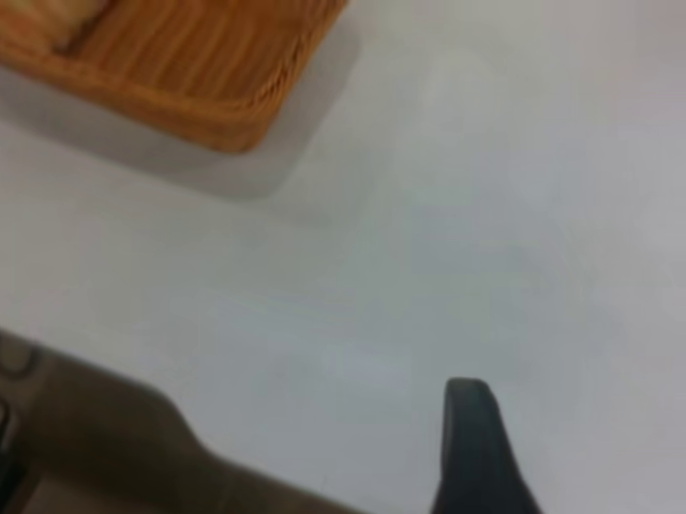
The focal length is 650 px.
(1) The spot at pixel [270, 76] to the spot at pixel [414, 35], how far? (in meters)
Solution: 0.190 meters
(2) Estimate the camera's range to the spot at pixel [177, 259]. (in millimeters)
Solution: 459 millimeters
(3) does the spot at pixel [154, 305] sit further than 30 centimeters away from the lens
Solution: Yes
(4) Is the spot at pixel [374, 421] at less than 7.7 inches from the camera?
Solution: No
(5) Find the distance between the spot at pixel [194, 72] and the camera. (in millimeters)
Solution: 520 millimeters
